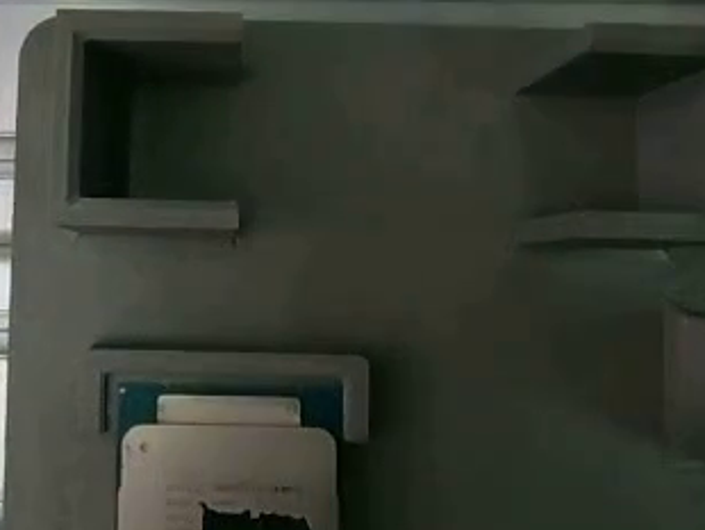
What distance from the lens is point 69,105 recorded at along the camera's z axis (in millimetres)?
149

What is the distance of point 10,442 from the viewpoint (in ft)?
0.607

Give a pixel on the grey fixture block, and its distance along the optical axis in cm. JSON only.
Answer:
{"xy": [476, 401], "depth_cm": 20.1}

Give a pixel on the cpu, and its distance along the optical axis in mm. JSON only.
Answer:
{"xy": [226, 485], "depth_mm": 178}

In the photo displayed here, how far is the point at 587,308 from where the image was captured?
0.671 ft

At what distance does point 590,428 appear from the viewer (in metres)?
0.205

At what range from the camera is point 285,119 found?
19.4 cm

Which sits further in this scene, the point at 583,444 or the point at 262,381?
the point at 583,444

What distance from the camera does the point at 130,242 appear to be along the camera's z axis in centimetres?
18.9

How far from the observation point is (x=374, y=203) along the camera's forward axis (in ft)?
0.646

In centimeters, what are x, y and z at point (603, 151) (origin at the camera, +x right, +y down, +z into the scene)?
(5.3, -2.5, 20.4)

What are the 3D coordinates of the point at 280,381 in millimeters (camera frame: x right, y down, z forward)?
(-15, 23, 183)

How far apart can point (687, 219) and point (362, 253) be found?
2.48 inches

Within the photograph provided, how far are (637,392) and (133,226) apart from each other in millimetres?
117

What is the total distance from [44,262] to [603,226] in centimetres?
11.1

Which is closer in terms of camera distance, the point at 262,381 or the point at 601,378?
the point at 262,381

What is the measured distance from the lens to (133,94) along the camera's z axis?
0.615ft
